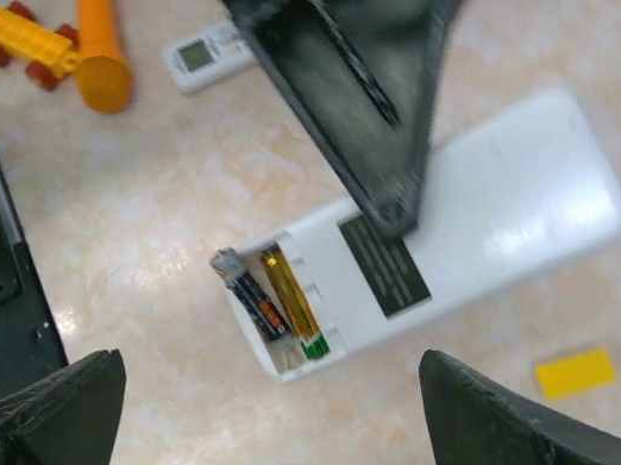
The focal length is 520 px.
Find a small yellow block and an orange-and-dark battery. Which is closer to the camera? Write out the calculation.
Small yellow block: pixel (581, 371), depth ≈ 36.4 cm
Orange-and-dark battery: pixel (227, 264), depth ≈ 18.3 cm
Depths: 18.3 < 36.4
Closer: orange-and-dark battery
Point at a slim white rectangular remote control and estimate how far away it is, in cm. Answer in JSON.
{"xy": [209, 56], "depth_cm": 46.4}
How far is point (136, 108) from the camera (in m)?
0.479
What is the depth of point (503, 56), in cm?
46.1
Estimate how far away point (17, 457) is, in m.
0.088
